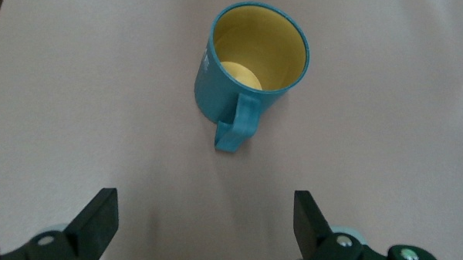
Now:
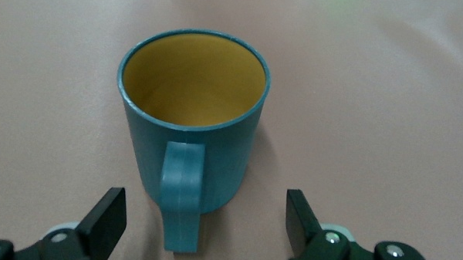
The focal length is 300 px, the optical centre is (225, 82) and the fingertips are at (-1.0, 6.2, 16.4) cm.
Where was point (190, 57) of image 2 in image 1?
[250, 20]
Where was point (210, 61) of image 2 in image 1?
[263, 25]
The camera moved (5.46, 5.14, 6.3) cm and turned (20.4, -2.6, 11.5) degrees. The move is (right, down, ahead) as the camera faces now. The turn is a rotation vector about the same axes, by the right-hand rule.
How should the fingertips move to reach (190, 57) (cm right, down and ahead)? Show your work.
Match in image 1: (250, 20)
Lens distortion: small
With the camera's turn undone = (250, 20) rotated by (-20.4, 2.6, -11.5) degrees = (261, 122)
Disparity in x = 261 - 190 = 71 px
Pixels from centre = 261 - 225 = 36 px
Depth = (focal length * move right - pixels from centre * move ahead) / disparity = (300 * 5.46 - 36 * 6.3) / 71 = (1638 - 226.8) / 71 = 1411.2 / 71 = 19.9 cm
Right of the camera = (x - centre x) * depth / focal length = (190 - 225) * 19.9 / 300 = -2.3 cm
Down from the camera = (y - centre y) * depth / focal length = (57 - 82) * 19.9 / 300 = -1.7 cm
Offset = (right, down, depth) - fingertips = (-2.3, -1.7, 19.9) - (-1.0, 6.2, 16.4) = (-1.3, -7.9, 3.5) cm
If I closed now, would that point be between the fingertips? no
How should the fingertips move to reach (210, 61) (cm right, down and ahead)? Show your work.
Match in image 1: (263, 25)
Lens distortion: small
With the camera's turn undone = (263, 25) rotated by (-20.4, 2.6, -11.5) degrees = (275, 124)
Disparity in x = 275 - 210 = 65 px
Pixels from centre = 275 - 225 = 50 px
Depth = (focal length * move right - pixels from centre * move ahead) / disparity = (300 * 5.46 - 50 * 6.3) / 65 = (1638 - 315) / 65 = 1323 / 65 = 20.4 cm
Right of the camera = (x - centre x) * depth / focal length = (210 - 225) * 20.4 / 300 = -1.0 cm
Down from the camera = (y - centre y) * depth / focal length = (61 - 82) * 20.4 / 300 = -1.4 cm
Offset = (right, down, depth) - fingertips = (-1.0, -1.4, 20.4) - (-1.0, 6.2, 16.4) = (0.0, -7.6, 4.0) cm
If I closed now, would that point be between the fingertips? no
